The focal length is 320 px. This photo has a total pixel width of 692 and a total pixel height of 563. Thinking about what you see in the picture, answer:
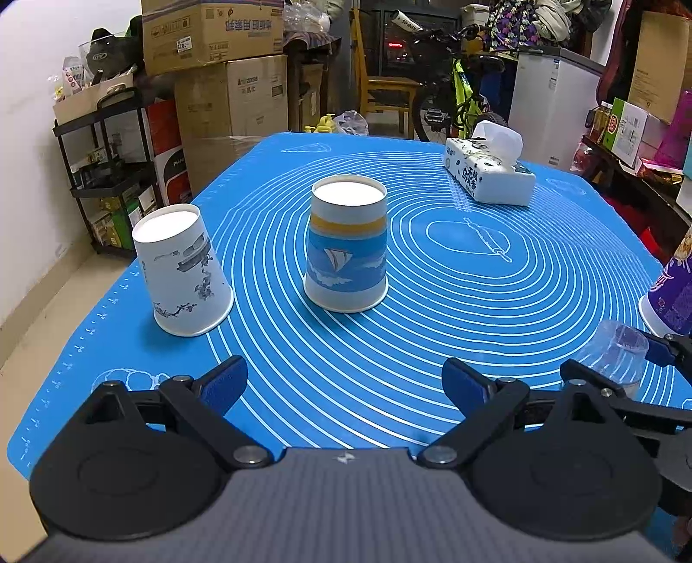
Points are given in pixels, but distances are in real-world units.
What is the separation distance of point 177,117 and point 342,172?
0.829m

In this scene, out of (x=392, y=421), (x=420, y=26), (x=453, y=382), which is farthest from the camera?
(x=420, y=26)

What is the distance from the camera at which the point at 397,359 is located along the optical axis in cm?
20.3

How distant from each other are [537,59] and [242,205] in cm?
164.8

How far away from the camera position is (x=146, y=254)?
0.563 ft

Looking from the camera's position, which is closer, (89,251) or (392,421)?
(392,421)

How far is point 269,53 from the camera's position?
0.891m

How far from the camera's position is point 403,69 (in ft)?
8.016

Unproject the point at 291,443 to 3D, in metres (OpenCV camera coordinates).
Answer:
(-0.030, 0.087, 0.158)

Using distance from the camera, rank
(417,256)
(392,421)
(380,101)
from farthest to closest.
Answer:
(380,101), (417,256), (392,421)

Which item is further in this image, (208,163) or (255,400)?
(208,163)

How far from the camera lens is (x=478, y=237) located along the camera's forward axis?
318 millimetres

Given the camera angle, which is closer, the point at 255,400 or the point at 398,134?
the point at 255,400

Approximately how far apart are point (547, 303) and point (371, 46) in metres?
2.867

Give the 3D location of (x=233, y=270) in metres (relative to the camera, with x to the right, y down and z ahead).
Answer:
(-0.098, -0.011, 0.267)

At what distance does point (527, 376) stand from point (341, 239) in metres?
0.157

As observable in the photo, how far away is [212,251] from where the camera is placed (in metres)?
0.207

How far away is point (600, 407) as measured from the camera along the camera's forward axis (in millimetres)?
65

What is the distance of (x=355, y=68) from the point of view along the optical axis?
67.87 inches

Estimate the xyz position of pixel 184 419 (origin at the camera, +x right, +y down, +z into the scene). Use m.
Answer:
(-0.040, 0.034, 0.068)

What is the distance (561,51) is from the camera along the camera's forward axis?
2.825 ft

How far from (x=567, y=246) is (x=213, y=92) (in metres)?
0.959

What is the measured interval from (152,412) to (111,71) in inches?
43.14
